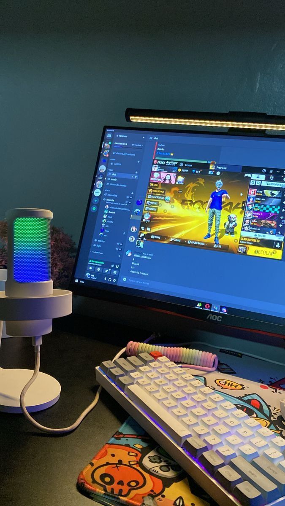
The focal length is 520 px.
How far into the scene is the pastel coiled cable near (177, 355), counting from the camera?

76.2 cm

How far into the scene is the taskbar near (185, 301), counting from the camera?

80.6 cm

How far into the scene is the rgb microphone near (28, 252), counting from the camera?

60.8 cm

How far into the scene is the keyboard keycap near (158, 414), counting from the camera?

57.1 cm

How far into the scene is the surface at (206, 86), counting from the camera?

93.9 cm

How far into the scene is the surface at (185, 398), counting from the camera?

59.9 cm

